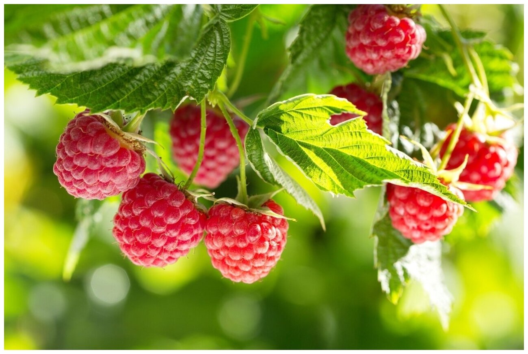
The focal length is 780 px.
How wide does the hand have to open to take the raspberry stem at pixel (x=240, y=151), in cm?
0.1
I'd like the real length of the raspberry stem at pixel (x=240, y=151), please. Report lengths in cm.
2.6
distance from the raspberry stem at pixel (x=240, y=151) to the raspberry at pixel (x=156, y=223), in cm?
2.7
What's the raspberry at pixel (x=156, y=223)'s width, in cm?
2.1
